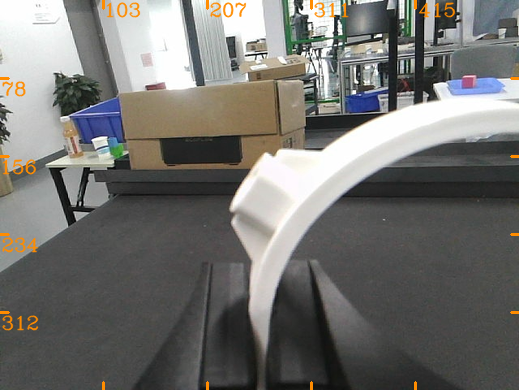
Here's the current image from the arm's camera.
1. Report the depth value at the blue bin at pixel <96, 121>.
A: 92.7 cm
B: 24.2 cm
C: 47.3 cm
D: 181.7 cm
D
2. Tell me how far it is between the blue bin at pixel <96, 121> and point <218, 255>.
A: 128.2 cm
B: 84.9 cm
A
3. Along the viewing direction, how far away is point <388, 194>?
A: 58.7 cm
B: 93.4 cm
B
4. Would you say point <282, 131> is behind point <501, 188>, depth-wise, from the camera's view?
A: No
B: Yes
B
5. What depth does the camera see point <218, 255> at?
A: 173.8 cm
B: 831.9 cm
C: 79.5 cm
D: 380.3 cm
C
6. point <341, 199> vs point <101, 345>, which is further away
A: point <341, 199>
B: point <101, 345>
A
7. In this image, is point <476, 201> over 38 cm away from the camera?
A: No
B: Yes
B
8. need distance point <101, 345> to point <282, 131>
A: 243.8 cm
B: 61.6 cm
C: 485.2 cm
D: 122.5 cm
B
